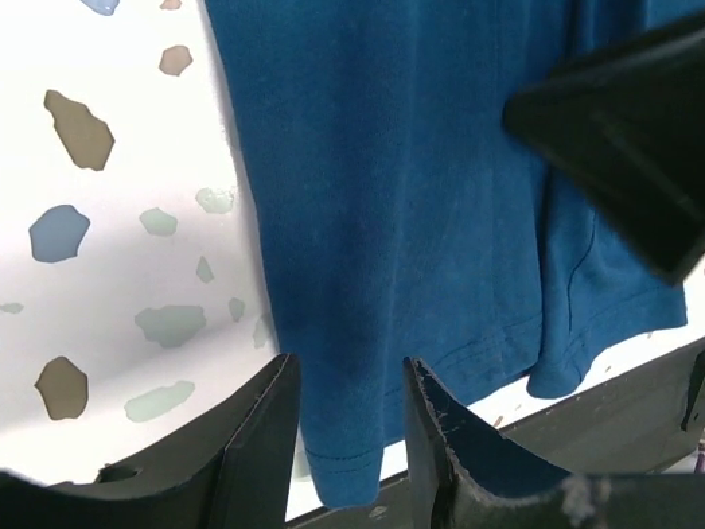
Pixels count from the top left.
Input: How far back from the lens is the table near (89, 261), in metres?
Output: I'd say 0.139 metres.
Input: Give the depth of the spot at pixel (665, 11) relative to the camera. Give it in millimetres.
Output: It's roughly 194 millimetres from the lens.
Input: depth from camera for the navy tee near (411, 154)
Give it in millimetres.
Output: Approximately 167 millimetres.
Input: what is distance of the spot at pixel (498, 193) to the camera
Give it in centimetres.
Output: Looks like 19.1 centimetres.
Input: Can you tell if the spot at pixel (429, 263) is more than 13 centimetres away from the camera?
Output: Yes.
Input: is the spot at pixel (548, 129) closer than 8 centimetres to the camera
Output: No.
